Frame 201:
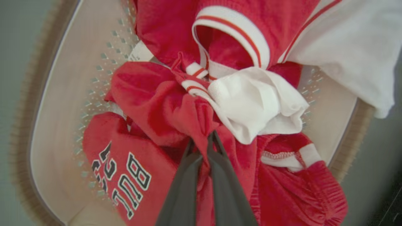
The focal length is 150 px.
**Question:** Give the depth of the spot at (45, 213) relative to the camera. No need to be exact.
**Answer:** 4 inches

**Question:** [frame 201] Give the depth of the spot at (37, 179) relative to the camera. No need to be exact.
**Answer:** 5 inches

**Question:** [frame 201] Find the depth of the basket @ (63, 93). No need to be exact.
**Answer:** 5 inches

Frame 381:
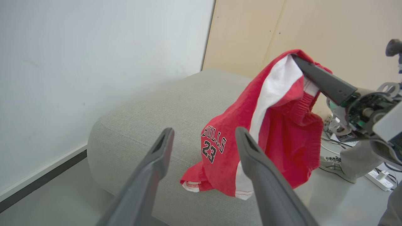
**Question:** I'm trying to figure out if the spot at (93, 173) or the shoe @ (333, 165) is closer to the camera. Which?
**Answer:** The spot at (93, 173)

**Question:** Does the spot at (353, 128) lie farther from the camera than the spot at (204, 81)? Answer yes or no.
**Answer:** No

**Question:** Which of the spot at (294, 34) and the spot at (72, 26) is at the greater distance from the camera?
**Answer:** The spot at (294, 34)

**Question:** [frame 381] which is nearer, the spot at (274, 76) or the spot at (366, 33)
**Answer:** The spot at (274, 76)

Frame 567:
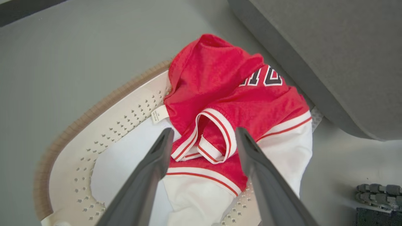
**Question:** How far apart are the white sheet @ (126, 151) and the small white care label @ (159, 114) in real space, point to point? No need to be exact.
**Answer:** 3 inches

